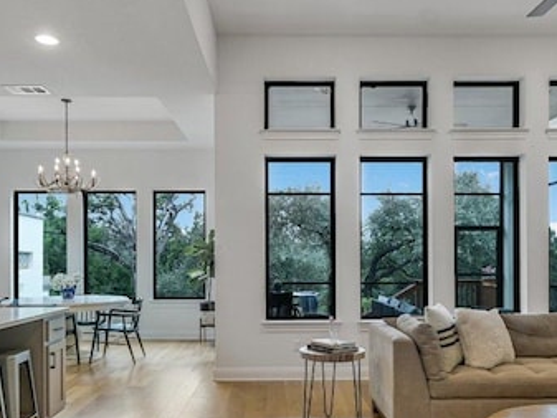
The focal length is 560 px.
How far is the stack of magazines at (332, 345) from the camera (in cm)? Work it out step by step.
Opposite edges: (307, 344), (358, 348)
Physical size: about 37.2 cm
Apparent size = sqrt((358 - 307)^2 + (348 - 344)^2) = 51 px
Distance from the camera = focal length * physical size / apparent size = 560 * 37.2 / 51 = 408.5 cm
